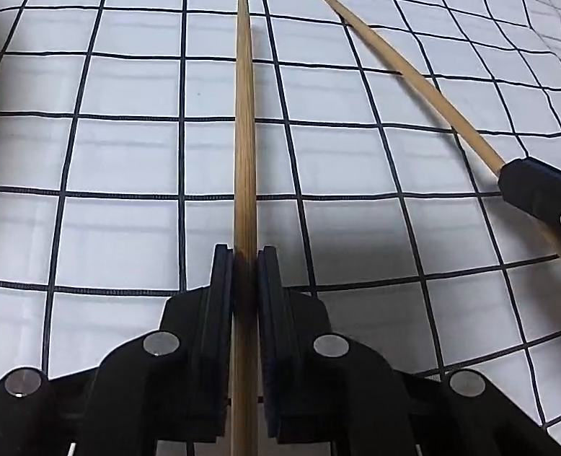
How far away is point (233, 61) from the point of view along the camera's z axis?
0.21 m

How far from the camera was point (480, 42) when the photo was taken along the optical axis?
26.8cm

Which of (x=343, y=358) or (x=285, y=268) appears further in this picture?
(x=285, y=268)

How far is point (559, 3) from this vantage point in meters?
0.32

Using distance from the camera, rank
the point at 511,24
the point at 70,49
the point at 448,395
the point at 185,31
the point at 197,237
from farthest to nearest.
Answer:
1. the point at 511,24
2. the point at 185,31
3. the point at 70,49
4. the point at 197,237
5. the point at 448,395

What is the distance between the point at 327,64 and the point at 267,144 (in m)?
0.07

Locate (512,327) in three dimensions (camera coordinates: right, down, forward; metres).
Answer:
(0.102, 0.048, 0.174)

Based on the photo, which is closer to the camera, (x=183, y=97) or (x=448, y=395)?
(x=448, y=395)

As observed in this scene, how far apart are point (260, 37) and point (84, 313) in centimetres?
16.3

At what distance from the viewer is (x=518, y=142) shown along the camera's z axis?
22.9 cm

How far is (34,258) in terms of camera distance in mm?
143

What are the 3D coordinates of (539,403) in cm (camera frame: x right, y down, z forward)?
(11.2, 8.1, 15.9)

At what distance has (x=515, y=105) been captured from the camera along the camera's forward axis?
242 mm

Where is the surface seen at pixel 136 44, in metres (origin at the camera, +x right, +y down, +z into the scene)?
(-0.072, -0.091, 0.199)

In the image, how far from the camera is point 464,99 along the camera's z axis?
0.23 meters

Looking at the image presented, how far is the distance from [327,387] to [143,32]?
19.7 centimetres

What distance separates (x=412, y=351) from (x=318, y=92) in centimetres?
12.8

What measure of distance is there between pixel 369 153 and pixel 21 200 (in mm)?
152

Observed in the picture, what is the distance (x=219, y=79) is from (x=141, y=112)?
0.04m

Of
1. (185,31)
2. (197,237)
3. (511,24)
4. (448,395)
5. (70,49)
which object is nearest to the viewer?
(448,395)

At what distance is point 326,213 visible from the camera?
18.0cm

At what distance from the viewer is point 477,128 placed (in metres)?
0.23
